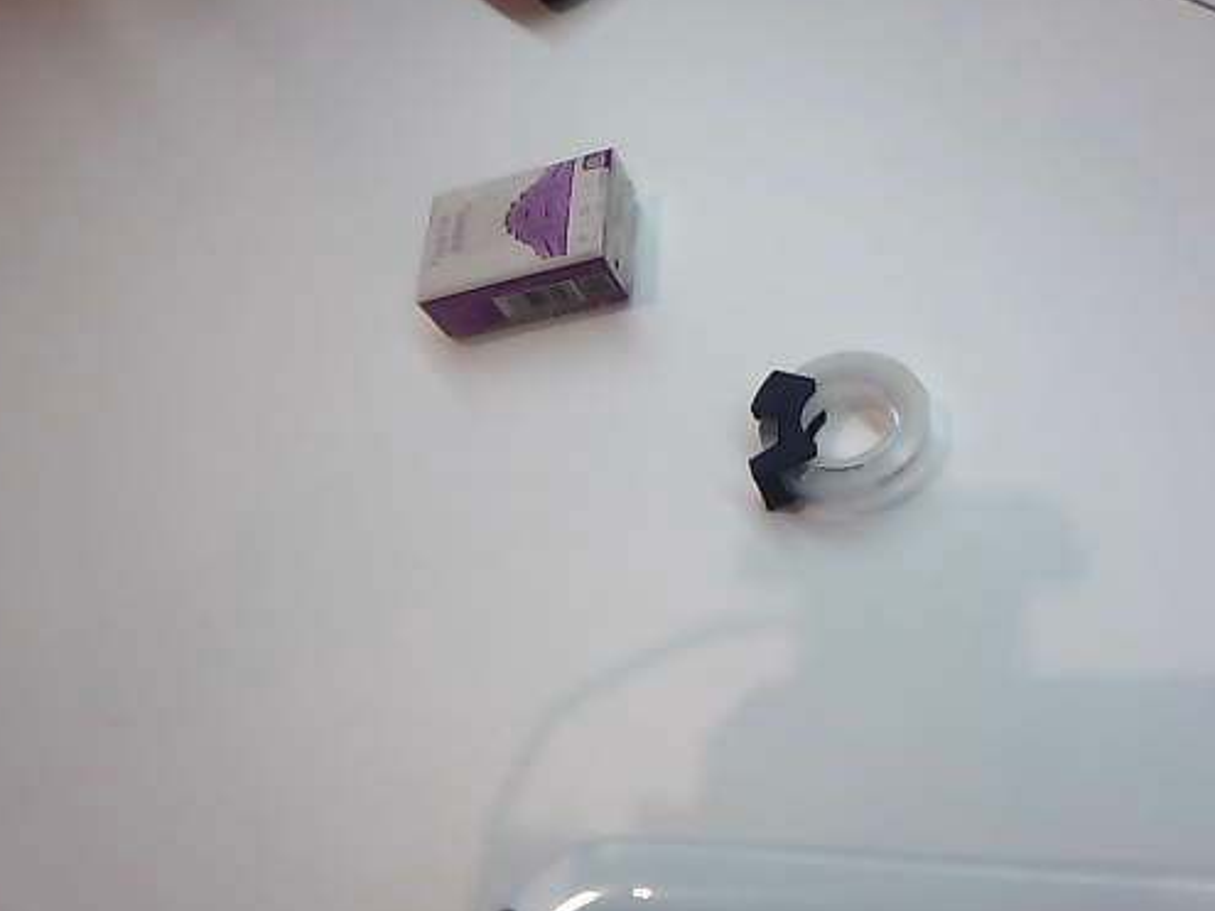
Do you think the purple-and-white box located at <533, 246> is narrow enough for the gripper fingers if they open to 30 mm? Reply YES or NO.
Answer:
NO.
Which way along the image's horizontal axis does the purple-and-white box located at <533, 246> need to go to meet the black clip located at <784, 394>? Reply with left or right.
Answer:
right
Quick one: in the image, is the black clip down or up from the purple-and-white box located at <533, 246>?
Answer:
down
